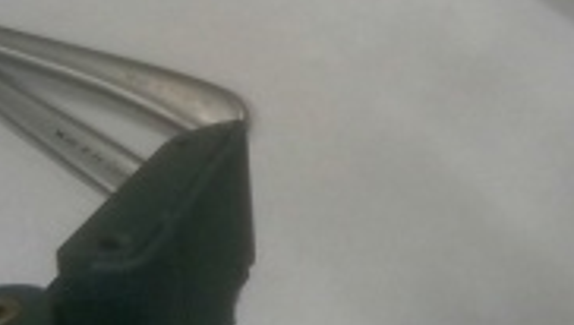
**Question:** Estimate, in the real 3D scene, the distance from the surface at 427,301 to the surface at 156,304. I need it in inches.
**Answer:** 4.3 inches

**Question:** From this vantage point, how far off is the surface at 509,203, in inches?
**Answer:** 6.8 inches

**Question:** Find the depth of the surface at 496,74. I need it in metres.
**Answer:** 0.191 metres

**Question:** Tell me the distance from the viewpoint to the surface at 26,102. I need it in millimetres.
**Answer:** 224 millimetres

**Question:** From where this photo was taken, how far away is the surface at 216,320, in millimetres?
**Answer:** 87 millimetres

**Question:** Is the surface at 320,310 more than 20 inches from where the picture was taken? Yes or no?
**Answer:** No

